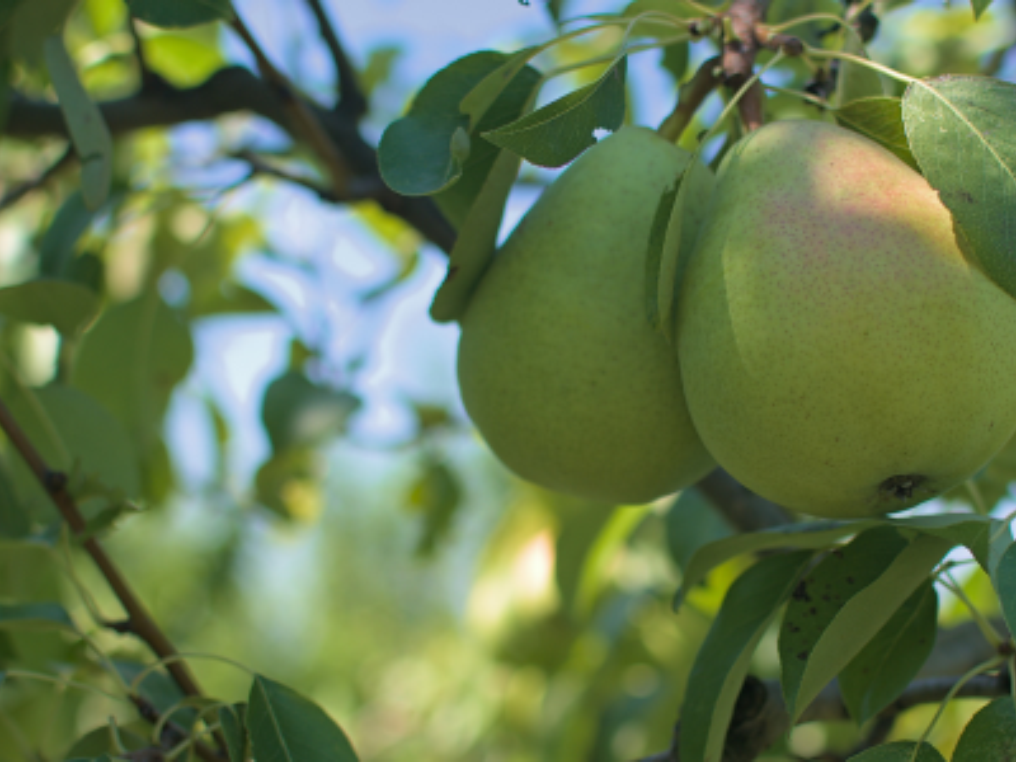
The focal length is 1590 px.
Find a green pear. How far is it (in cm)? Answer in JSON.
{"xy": [847, 331], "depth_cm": 29.2}
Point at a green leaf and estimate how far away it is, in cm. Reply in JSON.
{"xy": [1012, 181], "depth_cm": 30.4}
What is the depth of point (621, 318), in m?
0.33
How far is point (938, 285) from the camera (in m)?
0.29
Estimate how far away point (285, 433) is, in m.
0.56
